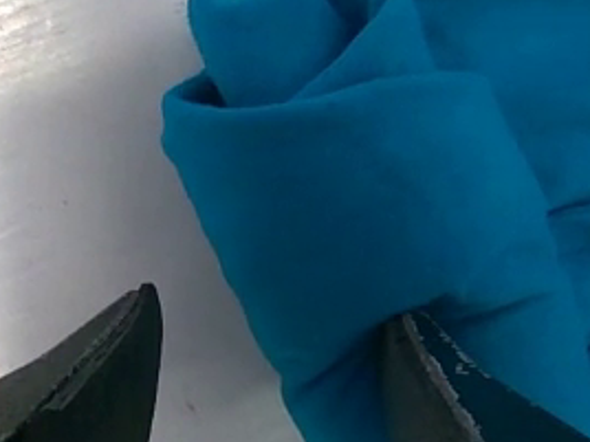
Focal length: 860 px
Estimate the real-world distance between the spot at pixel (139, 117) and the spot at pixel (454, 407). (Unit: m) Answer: The spot at pixel (139, 117) and the spot at pixel (454, 407) are 0.086 m apart.
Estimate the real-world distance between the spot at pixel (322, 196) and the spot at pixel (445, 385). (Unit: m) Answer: The spot at pixel (322, 196) and the spot at pixel (445, 385) are 0.043 m apart.
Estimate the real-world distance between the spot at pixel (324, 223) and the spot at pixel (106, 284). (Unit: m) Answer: The spot at pixel (324, 223) and the spot at pixel (106, 284) are 0.050 m apart.
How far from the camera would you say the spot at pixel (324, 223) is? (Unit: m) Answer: Along the camera's viewing axis, the spot at pixel (324, 223) is 0.136 m out.
